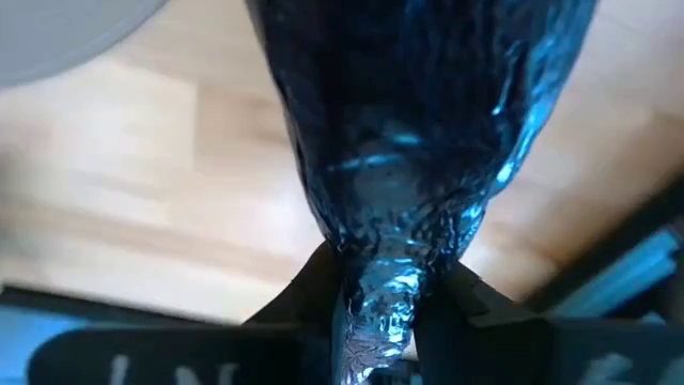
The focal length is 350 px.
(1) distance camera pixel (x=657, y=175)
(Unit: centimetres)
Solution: It's 14.9 centimetres away.
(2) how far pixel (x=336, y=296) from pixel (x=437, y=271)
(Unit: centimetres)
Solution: Around 2.2 centimetres, point to point.
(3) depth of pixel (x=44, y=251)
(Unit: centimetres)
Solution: Maybe 21.1 centimetres.
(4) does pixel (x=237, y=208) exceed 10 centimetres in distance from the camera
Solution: yes
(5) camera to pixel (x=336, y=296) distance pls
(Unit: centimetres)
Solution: About 6.6 centimetres from the camera.
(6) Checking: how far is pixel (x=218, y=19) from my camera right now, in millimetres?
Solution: Looks like 118 millimetres.
